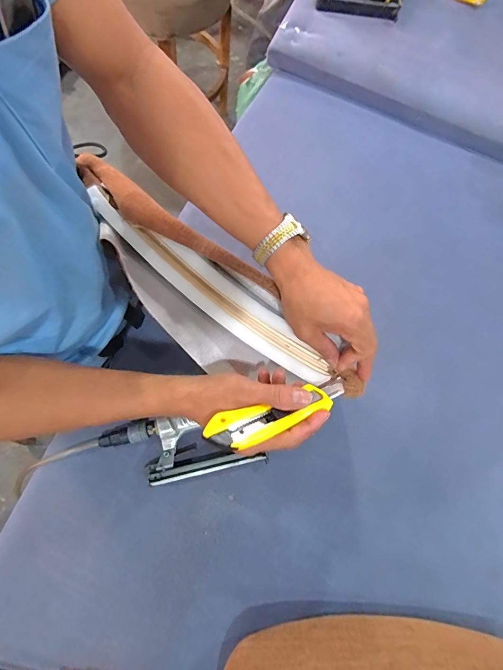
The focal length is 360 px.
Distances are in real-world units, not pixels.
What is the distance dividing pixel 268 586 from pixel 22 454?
1.027 meters

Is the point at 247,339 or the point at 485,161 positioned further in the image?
the point at 485,161

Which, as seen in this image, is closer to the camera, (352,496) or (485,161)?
(352,496)

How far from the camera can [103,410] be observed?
342 millimetres

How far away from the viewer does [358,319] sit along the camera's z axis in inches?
13.49

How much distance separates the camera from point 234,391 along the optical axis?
1.125 feet

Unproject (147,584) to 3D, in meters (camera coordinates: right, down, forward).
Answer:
(-0.143, 0.343, 0.494)

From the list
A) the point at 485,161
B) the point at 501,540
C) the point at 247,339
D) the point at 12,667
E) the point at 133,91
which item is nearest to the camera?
the point at 133,91

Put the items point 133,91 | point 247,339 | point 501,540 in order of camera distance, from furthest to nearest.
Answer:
point 501,540 → point 247,339 → point 133,91

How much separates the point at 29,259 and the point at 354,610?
1.926ft

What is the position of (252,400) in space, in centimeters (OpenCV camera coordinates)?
(0.1, 6.1, 33.6)

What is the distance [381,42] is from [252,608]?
3.550ft

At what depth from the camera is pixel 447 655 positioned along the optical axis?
1.505 feet

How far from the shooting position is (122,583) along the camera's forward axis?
493 mm

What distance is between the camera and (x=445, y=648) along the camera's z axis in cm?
46.4

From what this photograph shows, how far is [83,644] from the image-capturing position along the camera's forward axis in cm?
46.5

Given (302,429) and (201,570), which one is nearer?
(302,429)

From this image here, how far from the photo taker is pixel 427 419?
601 mm

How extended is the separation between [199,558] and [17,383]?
1.161ft

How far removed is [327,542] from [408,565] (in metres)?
0.123

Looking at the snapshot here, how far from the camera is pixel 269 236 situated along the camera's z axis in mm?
347

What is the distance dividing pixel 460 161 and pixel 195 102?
25.85 inches

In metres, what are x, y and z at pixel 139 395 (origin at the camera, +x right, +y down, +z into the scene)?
(-0.106, 0.058, 0.343)
